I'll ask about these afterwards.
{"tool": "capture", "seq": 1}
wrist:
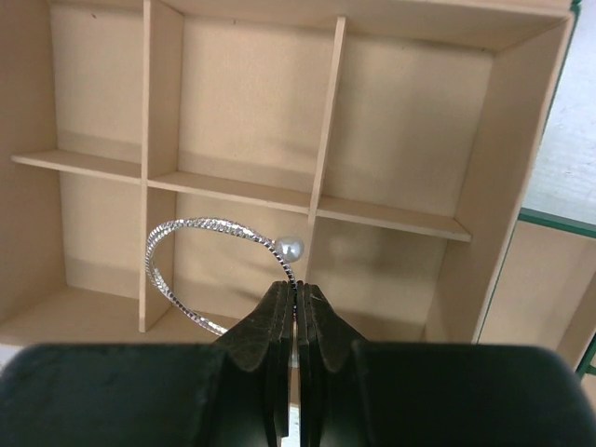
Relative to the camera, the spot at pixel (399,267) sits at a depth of 7.8 in.
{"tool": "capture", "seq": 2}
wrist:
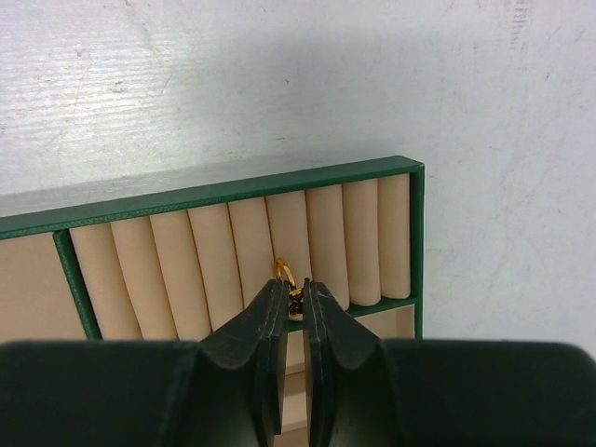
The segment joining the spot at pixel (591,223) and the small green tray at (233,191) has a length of 8.4 in.
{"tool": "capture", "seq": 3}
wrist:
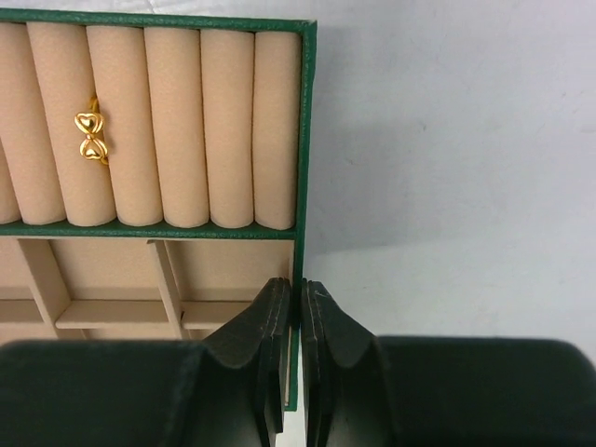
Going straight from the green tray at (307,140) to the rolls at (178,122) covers 1.6 in.
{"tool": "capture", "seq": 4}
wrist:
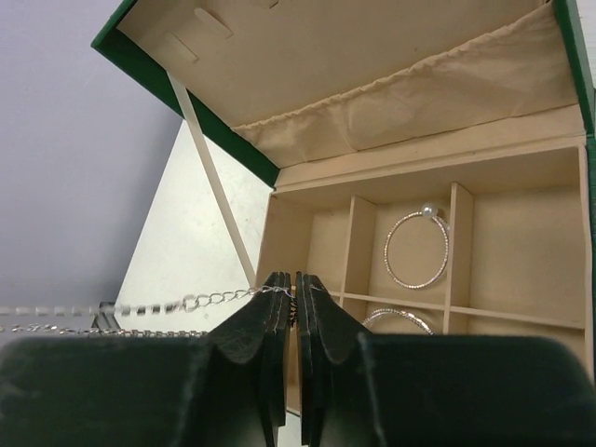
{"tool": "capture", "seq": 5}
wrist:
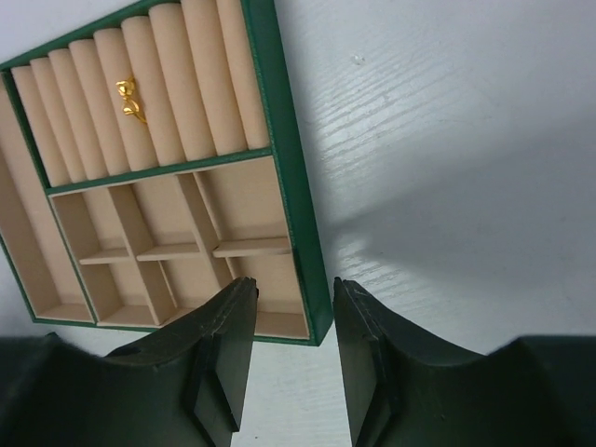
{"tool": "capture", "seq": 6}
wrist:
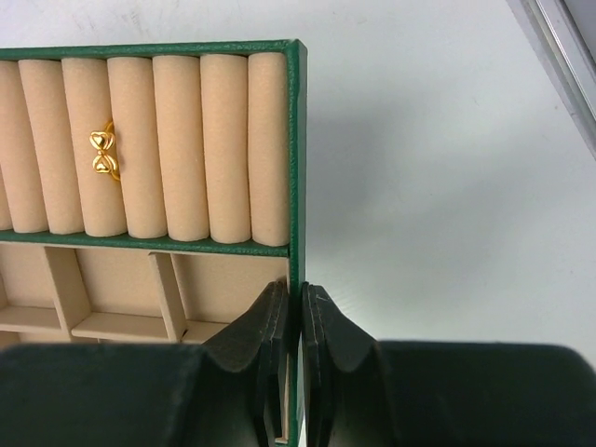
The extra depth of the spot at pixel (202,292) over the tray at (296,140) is 1.7 in.
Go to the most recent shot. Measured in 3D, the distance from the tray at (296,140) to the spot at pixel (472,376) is 3.6 in.
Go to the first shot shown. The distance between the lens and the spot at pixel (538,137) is 4.6 in.
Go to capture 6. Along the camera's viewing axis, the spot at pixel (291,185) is 4.6 in out.
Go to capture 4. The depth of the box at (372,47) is 7.5 in.
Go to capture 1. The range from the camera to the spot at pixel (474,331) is 5.6 in.
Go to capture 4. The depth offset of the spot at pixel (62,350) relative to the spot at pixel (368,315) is -10.0 in.
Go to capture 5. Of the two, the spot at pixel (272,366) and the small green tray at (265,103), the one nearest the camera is the small green tray at (265,103).
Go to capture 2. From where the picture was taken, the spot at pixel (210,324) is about 6.5 in away.
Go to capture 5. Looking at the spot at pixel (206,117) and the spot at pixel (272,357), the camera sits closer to the spot at pixel (206,117).
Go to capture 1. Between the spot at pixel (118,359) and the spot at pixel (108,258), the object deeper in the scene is the spot at pixel (108,258).
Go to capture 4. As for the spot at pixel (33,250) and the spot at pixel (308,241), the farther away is the spot at pixel (33,250).
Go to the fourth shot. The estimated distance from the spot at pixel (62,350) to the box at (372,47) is 7.9 in.
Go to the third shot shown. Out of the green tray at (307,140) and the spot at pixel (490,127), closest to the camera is the green tray at (307,140).
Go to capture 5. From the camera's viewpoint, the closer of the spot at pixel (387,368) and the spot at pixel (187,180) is the spot at pixel (387,368).
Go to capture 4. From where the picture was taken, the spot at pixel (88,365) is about 1.2 in away.
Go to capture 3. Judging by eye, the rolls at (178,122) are 4.6 in from the camera.
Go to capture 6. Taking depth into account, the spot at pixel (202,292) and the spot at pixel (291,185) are 2.7 in apart.
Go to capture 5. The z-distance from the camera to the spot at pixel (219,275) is 7.3 in.
